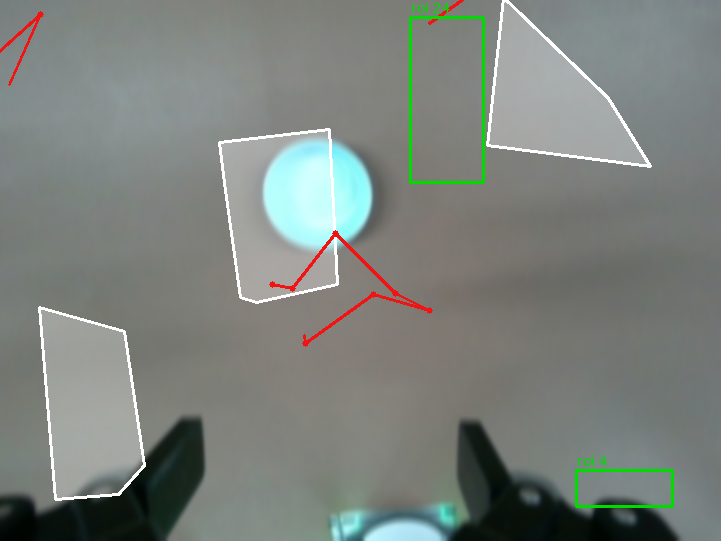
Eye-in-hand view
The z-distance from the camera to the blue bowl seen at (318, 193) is 51.8 cm.
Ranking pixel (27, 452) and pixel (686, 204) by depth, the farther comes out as pixel (27, 452).
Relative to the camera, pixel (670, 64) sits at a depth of 47.7 cm.
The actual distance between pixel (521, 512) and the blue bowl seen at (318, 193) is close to 45.5 cm.
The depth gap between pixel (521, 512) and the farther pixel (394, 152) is 41.0 cm.
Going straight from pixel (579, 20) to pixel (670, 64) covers 11.5 cm.
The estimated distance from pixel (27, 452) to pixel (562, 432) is 78.4 cm.
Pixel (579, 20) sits 46.4 cm from the camera.
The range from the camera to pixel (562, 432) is 62.5 cm.
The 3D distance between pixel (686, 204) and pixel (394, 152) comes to 36.1 cm.
